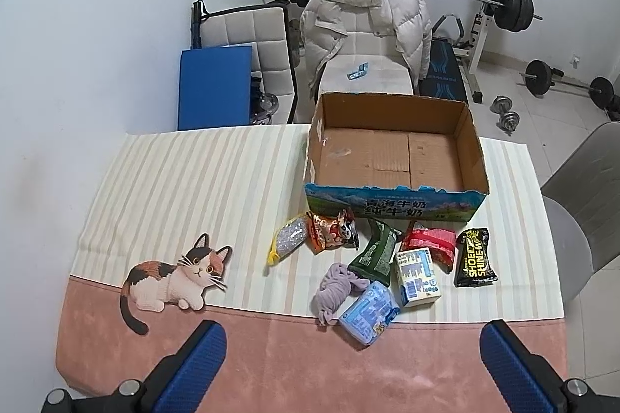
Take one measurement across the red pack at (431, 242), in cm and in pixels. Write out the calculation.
Real span ≈ 9.3 cm
Opposite edges: (407, 231), (454, 253)
Span in the image = √((454 − 407)² + (253 − 231)²) = 52 px
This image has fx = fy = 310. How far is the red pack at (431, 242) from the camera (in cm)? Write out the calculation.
Depth = focal length × real span / span in the image = 310 × 9.3 / 52 = 55.4 cm
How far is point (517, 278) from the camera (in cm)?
52.9
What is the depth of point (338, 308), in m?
0.50
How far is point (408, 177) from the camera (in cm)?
61.6
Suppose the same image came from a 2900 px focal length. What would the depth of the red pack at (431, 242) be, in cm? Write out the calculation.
Depth = focal length × real span / span in the image = 2900 × 9.3 / 52 = 518.7 cm
